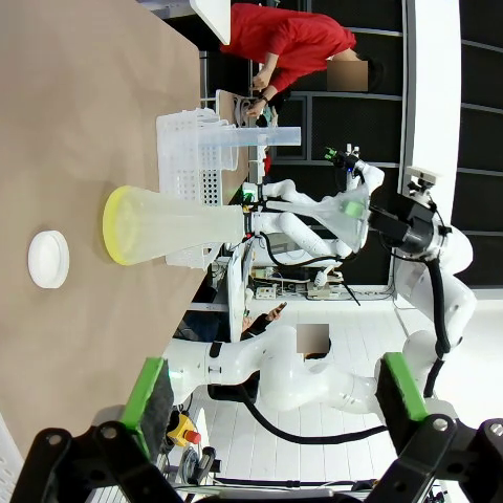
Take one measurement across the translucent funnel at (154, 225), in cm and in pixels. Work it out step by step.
Real span ≈ 17.2 cm
Endpoints: (103, 225), (243, 225)
Span in pixels = 243 - 103 = 140 px
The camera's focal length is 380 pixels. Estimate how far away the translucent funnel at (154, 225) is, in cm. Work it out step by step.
Depth = focal length · real span / span in pixels = 380 · 17.2 / 140 = 46.7 cm
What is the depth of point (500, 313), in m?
4.483
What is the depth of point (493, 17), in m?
3.444
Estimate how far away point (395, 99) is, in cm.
414.8
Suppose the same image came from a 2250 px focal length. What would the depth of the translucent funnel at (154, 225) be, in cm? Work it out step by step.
Depth = focal length · real span / span in pixels = 2250 · 17.2 / 140 = 276.4 cm
